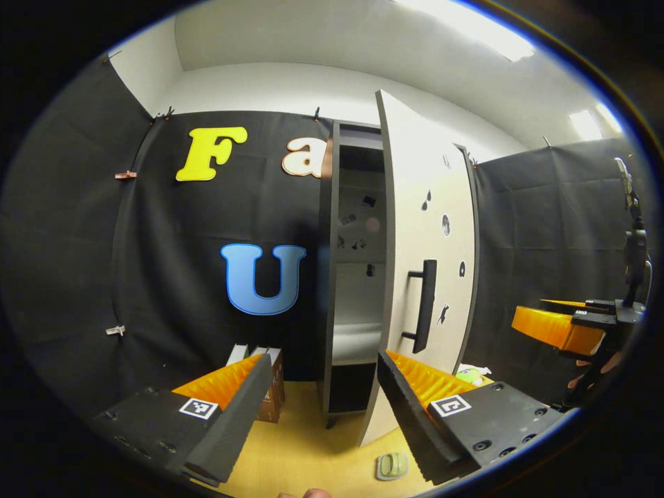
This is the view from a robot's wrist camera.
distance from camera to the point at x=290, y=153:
35 inches
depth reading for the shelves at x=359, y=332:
27 inches
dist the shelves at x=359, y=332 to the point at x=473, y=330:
34 inches
